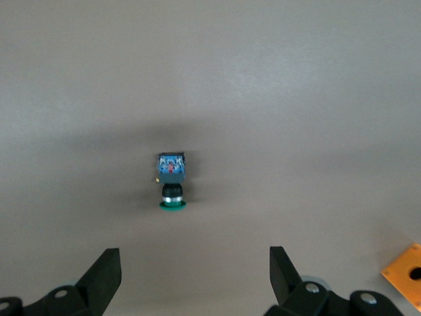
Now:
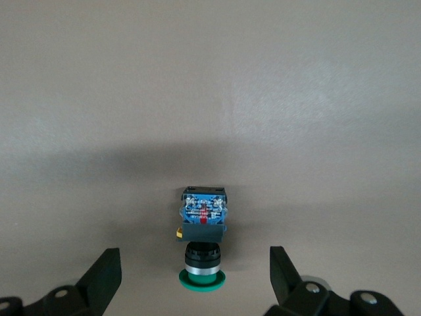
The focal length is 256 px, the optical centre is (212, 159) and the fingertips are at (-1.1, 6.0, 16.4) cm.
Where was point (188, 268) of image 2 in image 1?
[164, 198]
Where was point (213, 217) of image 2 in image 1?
[176, 169]
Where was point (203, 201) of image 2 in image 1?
[169, 160]
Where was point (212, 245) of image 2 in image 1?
[177, 185]
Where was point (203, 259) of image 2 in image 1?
[172, 192]
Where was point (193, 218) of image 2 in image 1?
[165, 170]
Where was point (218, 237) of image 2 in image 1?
[180, 180]
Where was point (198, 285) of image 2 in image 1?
[170, 206]
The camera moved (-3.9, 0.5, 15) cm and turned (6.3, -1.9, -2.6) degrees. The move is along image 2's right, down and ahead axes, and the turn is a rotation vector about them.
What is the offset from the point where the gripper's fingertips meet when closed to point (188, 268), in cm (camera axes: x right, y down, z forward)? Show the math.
Match in image 1: (164, 198)
Lens distortion: small
Without the rotation = (164, 198) rotated by (-6.3, 1.9, 2.6) degrees = (169, 225)
Disparity in y = 225 - 268 = -43 px
Pixels from centre = 225 - 159 = 66 px
Depth = (focal length × move down - pixels from centre × move ahead) / disparity = (256 × 0.5 - 66 × 15) / (-43) = (128 - 990) / (-43) = -862 / (-43) = 20.0 cm
Right of the camera = (x - centre x) × depth / focal length = (188 - 212) × 20.0 / 256 = -1.9 cm
Down from the camera = (y - centre y) × depth / focal length = (268 - 159) × 20.0 / 256 = 8.5 cm
Offset = (right, down, depth) - fingertips = (-1.9, 8.5, 20.0) - (-1.1, 6.0, 16.4) = (-0.8, 2.5, 3.6) cm
Between the fingers? no
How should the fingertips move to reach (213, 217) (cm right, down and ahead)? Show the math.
Match in image 1: (176, 169)
Lens distortion: small
Without the rotation = (176, 169) rotated by (-6.3, 1.9, 2.6) degrees = (183, 196)
Disparity in x = 183 - 213 = -30 px
Pixels from centre = 183 - 212 = -29 px
Depth = (focal length × move right - pixels from centre × move ahead) / disparity = (256 × (-3.9) - (-29) × 15) / (-30) = (-998.4 - (-435)) / (-30) = -563.4 / (-30) = 18.8 cm
Right of the camera = (x - centre x) × depth / focal length = (213 - 212) × 18.8 / 256 = 0.1 cm
Down from the camera = (y - centre y) × depth / focal length = (217 - 159) × 18.8 / 256 = 4.3 cm
Offset = (right, down, depth) - fingertips = (0.1, 4.3, 18.8) - (-1.1, 6.0, 16.4) = (1.2, -1.7, 2.4) cm
Between the fingers? no
